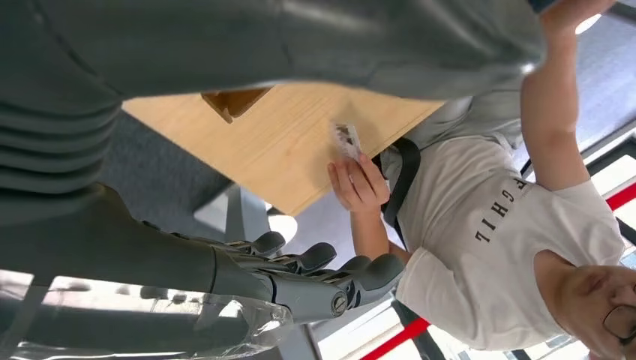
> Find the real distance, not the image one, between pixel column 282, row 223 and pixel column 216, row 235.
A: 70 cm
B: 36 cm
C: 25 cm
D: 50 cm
B
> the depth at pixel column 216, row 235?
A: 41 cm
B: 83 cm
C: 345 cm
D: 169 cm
D
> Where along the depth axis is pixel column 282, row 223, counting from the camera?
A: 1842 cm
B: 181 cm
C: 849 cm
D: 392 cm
B
